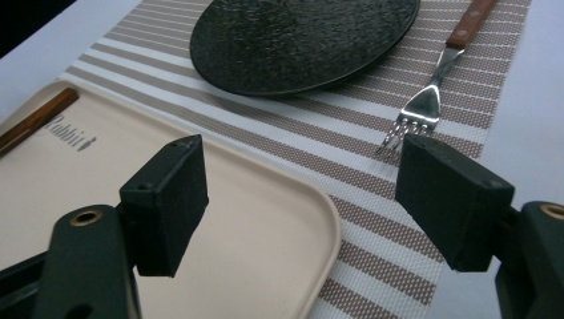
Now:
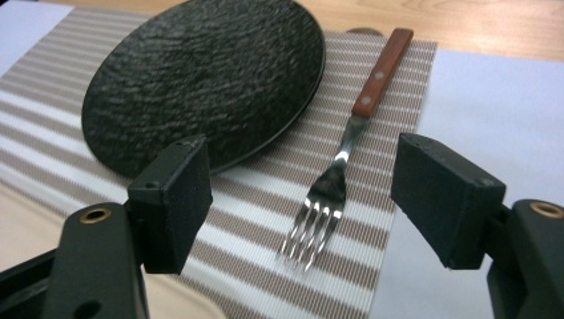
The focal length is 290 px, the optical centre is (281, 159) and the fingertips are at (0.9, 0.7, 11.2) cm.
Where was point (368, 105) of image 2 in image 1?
[465, 36]
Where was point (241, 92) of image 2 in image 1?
[336, 29]
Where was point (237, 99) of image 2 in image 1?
[332, 34]
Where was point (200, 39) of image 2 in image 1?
out of view
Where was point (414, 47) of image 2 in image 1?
out of view
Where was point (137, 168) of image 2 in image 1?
[243, 86]
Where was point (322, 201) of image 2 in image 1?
[414, 119]
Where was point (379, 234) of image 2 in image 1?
[473, 146]
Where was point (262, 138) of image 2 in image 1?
[350, 69]
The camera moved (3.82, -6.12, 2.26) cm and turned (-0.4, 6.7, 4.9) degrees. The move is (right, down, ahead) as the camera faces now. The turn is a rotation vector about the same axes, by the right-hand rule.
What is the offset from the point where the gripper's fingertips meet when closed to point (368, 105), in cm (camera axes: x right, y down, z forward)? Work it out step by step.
Match in image 1: (465, 36)
Lens distortion: small
Corrected for the turn = (465, 36) rotated by (0.4, -6.7, -4.9) degrees = (411, 28)
Parallax in y = 28 − 105 = -77 px
Pixels from centre = 28 − 159 = -131 px
Depth = (focal length × move down − pixels from centre × move ahead) / parallax = (290 × (-6.12) − (-131) × 2.26) / (-77) = (-1774.8 − (-296.06)) / (-77) = -1478.74 / (-77) = 19.2 cm
Right of the camera = (x − centre x) × depth / focal length = (368 − 281) × 19.2 / 290 = 5.8 cm
Down from the camera = (y − centre y) × depth / focal length = (105 − 159) × 19.2 / 290 = -3.6 cm
From the fingertips = (right, down, depth) − fingertips = (5.8, -3.6, 19.2) − (0.9, 0.7, 11.2) = (4.9, -4.3, 8.0) cm
Would closing now pinch that exact spot? no
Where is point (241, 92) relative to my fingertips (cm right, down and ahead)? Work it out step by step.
Match in image 1: (336, 29)
Lens distortion: small
Corrected for the turn = (336, 29) rotated by (0.4, -6.7, -4.9) degrees = (290, 26)
Parallax in y = 26 − 92 = -66 px
Pixels from centre = 26 − 159 = -133 px
Depth = (focal length × move down − pixels from centre × move ahead) / parallax = (290 × (-6.12) − (-133) × 2.26) / (-66) = (-1774.8 − (-300.58)) / (-66) = -1474.22 / (-66) = 22.3 cm
Right of the camera = (x − centre x) × depth / focal length = (241 − 281) × 22.3 / 290 = -3.1 cm
Down from the camera = (y − centre y) × depth / focal length = (92 − 159) × 22.3 / 290 = -5.2 cm
From the fingertips = (right, down, depth) − fingertips = (-3.1, -5.2, 22.3) − (0.9, 0.7, 11.2) = (-4.0, -5.9, 11.1) cm
Would closing now pinch that exact spot? no
